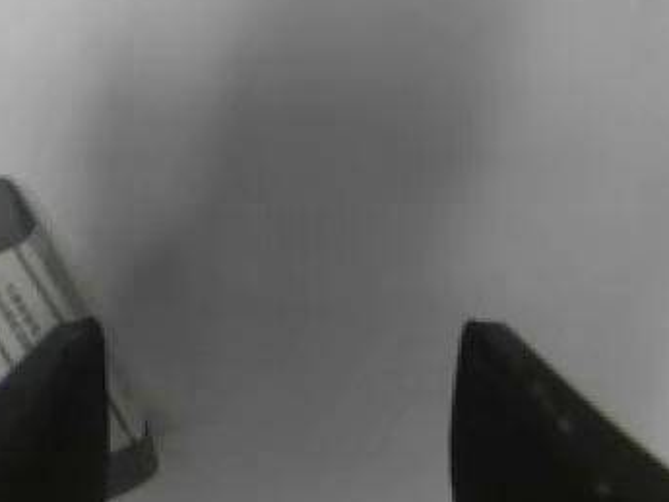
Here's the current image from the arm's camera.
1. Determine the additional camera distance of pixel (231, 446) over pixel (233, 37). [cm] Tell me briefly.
Pixel (231, 446) is more remote from the camera than pixel (233, 37) by 2.8 cm.
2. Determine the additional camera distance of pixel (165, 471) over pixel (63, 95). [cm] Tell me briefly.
Pixel (165, 471) is more remote from the camera than pixel (63, 95) by 2.9 cm.
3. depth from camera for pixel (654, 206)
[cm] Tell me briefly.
In camera coordinates, pixel (654, 206) has a depth of 18.6 cm.
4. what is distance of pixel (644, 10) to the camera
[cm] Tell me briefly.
The depth of pixel (644, 10) is 17.3 cm.
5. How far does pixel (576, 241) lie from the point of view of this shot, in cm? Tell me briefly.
The z-distance from the camera to pixel (576, 241) is 18.6 cm.
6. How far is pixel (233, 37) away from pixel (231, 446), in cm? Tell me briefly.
From pixel (233, 37) to pixel (231, 446) it is 8.0 cm.
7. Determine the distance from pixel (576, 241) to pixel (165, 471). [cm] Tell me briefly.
Measured in 3D, the distance from pixel (576, 241) to pixel (165, 471) is 9.1 cm.
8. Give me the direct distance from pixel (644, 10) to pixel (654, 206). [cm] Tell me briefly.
The estimated distance from pixel (654, 206) to pixel (644, 10) is 3.7 cm.
